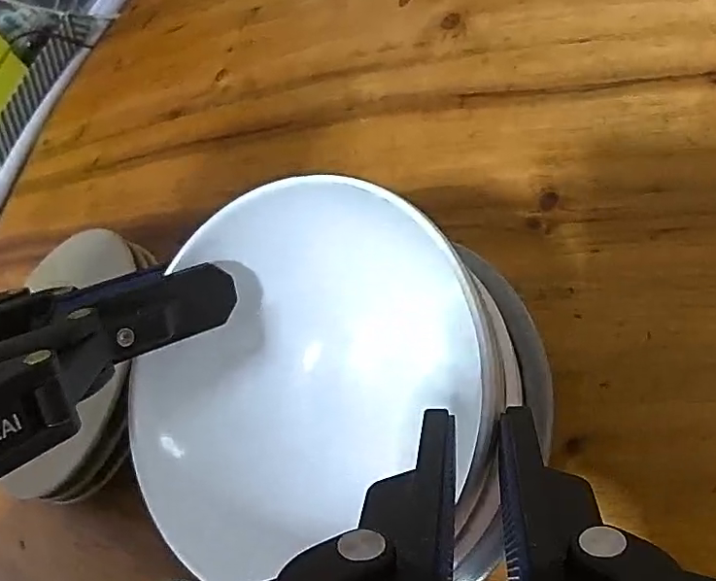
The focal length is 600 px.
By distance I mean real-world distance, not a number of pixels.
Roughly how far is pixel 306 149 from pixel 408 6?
11.3 centimetres

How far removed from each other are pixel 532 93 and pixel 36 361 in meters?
0.23

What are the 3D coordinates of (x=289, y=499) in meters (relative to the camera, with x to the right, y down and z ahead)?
(-0.022, 0.062, 0.170)

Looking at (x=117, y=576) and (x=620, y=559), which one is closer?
(x=620, y=559)

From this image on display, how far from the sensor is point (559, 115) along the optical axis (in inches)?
9.38

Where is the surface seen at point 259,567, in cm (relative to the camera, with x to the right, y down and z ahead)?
(-3.0, 7.7, 15.3)

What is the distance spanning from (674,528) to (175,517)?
0.480 ft

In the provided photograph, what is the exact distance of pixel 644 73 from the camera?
226mm

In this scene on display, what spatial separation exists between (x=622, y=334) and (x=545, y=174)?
7.7 centimetres

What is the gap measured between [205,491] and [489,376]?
96 mm

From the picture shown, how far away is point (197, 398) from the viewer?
178 mm

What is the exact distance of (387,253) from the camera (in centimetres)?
15.8

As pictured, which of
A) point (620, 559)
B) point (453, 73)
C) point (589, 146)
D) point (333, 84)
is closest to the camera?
point (620, 559)

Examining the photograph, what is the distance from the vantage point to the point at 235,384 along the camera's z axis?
0.595 feet

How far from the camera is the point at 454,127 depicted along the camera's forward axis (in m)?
0.26

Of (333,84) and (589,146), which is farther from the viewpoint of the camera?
(333,84)

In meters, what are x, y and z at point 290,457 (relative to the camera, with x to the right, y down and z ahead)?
(-0.021, 0.050, 0.176)

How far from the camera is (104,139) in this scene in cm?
44.7

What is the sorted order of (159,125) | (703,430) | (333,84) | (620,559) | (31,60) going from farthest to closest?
(31,60) → (159,125) → (333,84) → (703,430) → (620,559)

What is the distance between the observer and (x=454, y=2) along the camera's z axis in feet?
1.02

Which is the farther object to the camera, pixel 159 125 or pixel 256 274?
pixel 159 125

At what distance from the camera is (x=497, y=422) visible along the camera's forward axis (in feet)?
0.40

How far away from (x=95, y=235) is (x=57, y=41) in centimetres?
45.7
